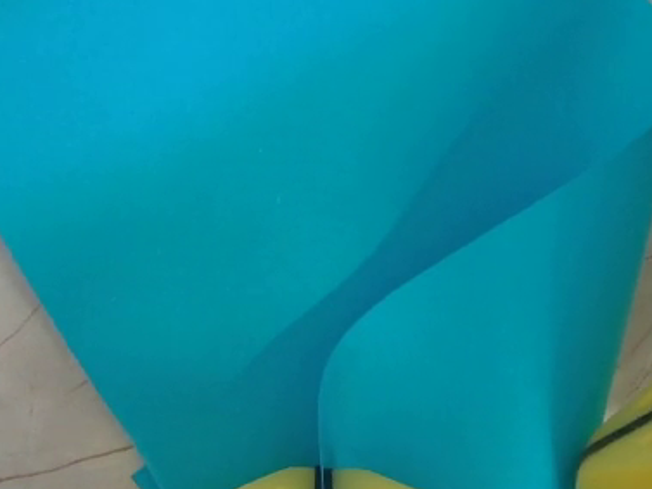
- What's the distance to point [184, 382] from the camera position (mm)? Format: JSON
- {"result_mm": 87}
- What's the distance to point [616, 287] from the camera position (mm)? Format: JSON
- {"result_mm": 105}
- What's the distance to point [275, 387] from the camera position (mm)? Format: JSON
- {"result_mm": 91}
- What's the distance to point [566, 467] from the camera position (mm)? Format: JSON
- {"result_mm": 98}
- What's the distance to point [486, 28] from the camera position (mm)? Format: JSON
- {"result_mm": 98}
